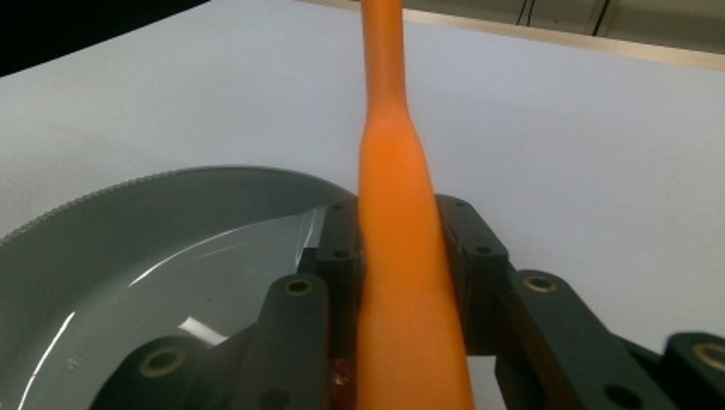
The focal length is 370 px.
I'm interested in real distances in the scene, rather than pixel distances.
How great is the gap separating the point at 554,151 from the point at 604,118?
0.195ft

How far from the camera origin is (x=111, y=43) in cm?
38.7

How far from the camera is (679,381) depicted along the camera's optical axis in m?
0.055

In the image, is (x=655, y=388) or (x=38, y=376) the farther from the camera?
(x=38, y=376)

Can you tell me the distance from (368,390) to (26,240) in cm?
14.3

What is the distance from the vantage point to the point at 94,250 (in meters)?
0.161

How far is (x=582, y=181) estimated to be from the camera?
8.22 inches

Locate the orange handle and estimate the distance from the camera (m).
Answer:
(397,212), 0.097 m

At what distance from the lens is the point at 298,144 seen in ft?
0.801

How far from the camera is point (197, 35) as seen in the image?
39.7cm

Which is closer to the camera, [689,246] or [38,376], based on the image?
[38,376]

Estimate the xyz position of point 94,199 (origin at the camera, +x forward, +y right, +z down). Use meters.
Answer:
(0.161, -0.116, -0.002)

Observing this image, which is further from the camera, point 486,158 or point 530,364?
point 486,158

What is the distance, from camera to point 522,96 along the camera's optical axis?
0.918 feet

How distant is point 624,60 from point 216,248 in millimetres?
359

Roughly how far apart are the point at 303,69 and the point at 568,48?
24.2cm

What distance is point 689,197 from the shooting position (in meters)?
0.197

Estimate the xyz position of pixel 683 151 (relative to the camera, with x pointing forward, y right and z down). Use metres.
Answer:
(0.226, 0.197, -0.033)
